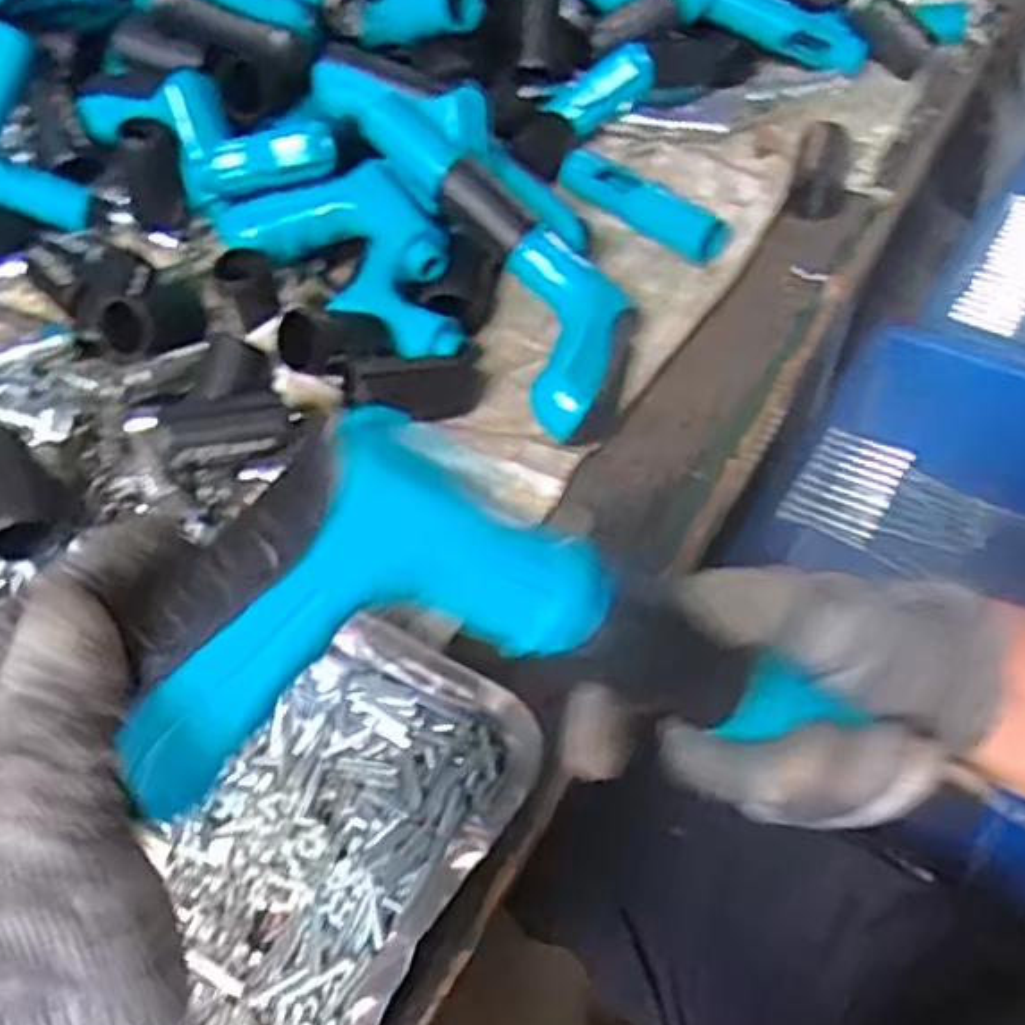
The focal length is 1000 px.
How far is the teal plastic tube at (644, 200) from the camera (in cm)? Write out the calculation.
Endpoints: (564, 160), (725, 250)
Physical span ≈ 11.8 cm
Apparent span = sqrt((725 - 564)^2 + (250 - 160)^2) = 184 px
Depth = focal length * physical span / apparent span = 1000 * 11.8 / 184 = 64.1 cm
